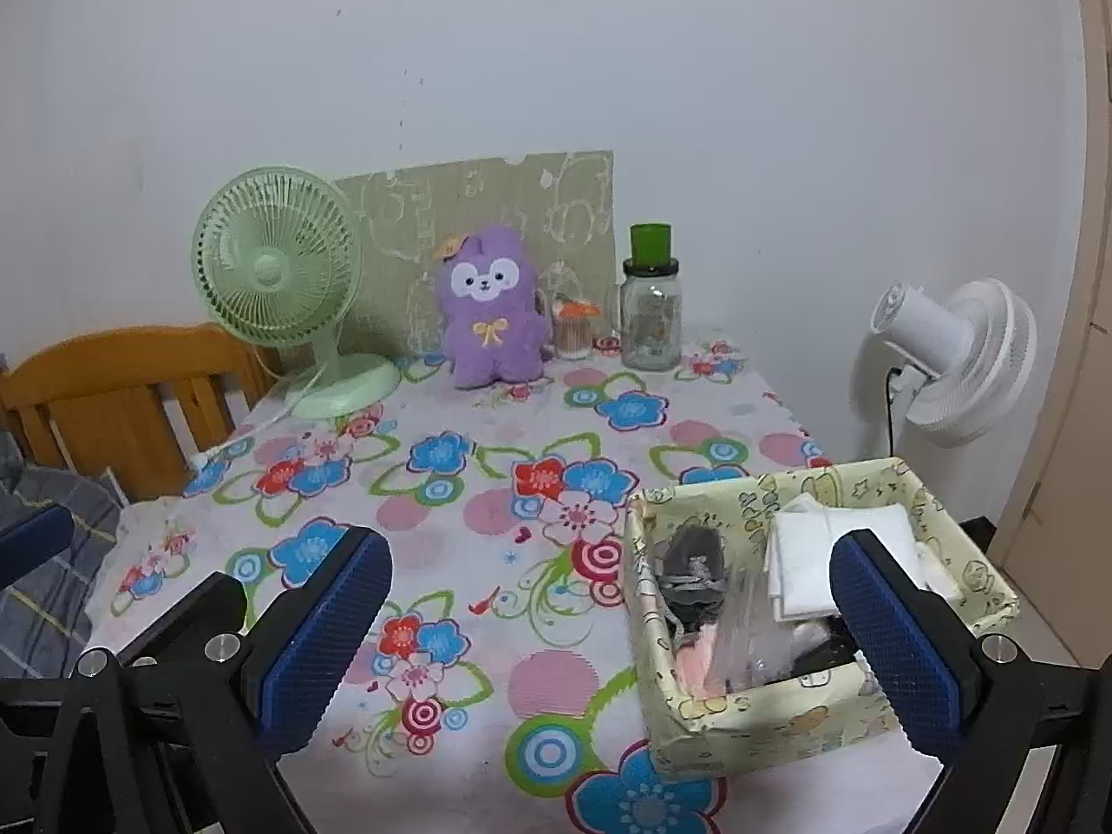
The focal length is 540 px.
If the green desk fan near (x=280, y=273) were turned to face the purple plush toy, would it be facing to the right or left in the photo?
Right.

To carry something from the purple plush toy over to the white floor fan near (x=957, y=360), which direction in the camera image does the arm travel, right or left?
Right.

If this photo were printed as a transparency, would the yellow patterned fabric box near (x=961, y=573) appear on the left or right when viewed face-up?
Right.

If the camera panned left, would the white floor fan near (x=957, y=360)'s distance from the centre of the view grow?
Yes.

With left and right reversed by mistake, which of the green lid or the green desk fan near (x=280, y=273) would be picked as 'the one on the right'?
The green desk fan.

